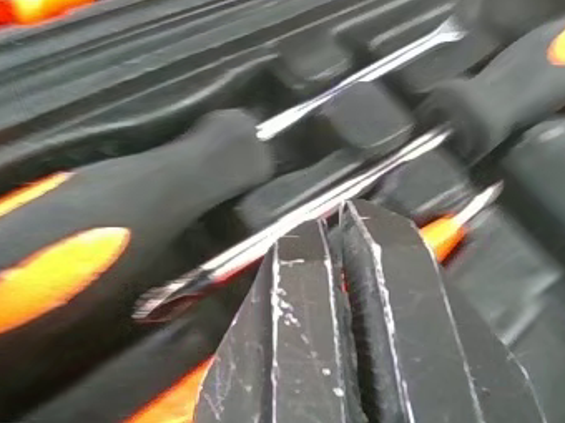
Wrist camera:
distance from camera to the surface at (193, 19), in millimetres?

153 millimetres

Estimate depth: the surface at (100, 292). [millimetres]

116 millimetres

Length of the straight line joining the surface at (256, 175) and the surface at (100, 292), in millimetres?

42 millimetres

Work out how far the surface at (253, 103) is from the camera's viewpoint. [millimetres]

160 millimetres

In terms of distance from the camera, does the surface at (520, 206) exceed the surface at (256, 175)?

Yes

